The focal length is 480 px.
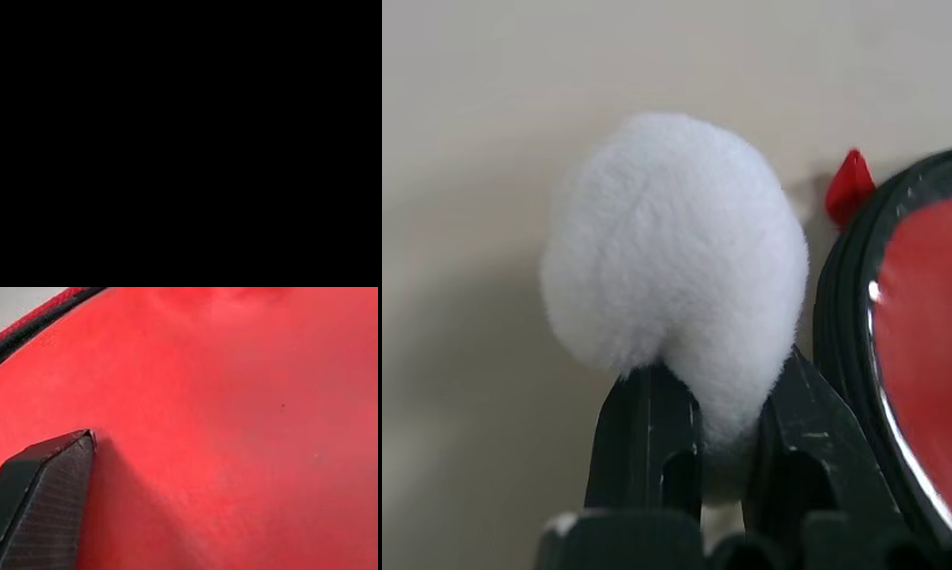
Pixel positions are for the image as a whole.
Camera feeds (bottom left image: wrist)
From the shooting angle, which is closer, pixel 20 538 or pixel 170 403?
pixel 20 538

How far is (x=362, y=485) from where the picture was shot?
0.324 ft

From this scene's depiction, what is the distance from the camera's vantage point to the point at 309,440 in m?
0.10

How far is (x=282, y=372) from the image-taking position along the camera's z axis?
4.29 inches

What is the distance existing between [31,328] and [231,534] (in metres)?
0.07

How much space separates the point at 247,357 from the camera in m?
0.11

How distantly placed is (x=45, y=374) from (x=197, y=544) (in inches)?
2.04

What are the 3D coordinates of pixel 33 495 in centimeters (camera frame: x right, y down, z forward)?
(-2.3, 1.0, 7.1)

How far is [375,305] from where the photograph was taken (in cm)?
11.3

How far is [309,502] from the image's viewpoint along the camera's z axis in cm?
9.8

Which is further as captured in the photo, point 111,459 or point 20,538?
point 111,459

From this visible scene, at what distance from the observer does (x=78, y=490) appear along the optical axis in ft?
0.30

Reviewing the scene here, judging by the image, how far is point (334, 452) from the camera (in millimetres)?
102

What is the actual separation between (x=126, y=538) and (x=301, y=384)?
51 mm

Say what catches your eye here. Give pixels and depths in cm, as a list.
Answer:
- stiff paddle (249, 467): 10.1 cm

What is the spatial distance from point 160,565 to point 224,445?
0.03m

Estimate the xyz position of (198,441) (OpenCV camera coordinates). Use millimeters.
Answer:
(2, 3, 104)
